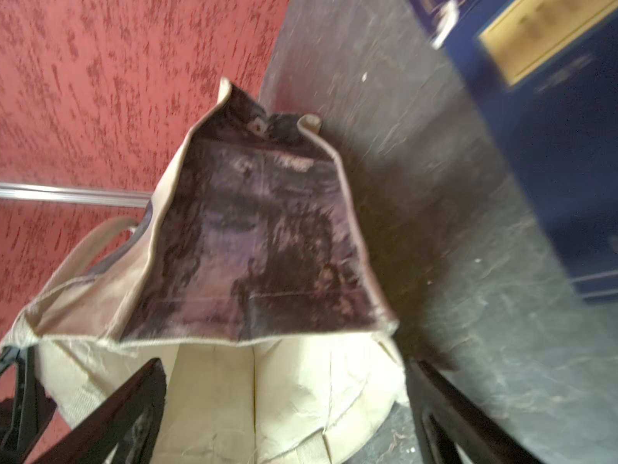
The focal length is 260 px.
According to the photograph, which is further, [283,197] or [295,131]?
[295,131]

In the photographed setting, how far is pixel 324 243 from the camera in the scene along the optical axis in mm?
187

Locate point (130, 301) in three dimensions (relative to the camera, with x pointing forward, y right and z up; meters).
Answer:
(0.136, -0.100, -0.036)

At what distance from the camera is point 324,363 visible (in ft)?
1.040

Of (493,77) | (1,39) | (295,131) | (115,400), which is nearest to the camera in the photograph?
(115,400)

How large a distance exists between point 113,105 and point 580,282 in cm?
72.8

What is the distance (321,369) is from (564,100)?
304 millimetres

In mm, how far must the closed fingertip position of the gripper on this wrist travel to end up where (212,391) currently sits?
294

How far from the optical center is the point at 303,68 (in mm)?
394

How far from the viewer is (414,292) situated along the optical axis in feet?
0.738

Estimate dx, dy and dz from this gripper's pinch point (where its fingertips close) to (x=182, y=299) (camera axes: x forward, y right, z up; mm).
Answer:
(53, -66, 12)

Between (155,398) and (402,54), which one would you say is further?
(402,54)

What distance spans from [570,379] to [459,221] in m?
0.094

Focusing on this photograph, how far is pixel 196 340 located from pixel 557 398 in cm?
19.1

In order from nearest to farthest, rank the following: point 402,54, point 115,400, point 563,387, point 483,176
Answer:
1. point 115,400
2. point 563,387
3. point 483,176
4. point 402,54

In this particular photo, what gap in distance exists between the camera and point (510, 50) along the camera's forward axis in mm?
124

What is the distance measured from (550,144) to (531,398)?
13.1 centimetres

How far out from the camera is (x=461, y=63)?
14.0 cm

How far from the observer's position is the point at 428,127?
21.7 cm

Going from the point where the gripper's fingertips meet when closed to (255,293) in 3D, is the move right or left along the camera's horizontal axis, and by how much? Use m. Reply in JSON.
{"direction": "left", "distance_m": 0.023}

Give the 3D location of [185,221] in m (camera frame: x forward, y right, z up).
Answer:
(0.183, -0.092, 0.007)

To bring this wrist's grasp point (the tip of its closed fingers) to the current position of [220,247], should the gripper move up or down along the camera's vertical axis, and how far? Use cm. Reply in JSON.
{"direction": "up", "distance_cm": 3.9}

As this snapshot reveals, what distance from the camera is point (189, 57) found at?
0.488m

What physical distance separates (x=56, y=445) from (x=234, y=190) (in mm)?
173

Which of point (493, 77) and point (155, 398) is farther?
point (493, 77)

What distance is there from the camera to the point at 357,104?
0.290m

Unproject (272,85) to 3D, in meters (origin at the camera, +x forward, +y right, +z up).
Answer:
(0.502, -0.075, 0.269)
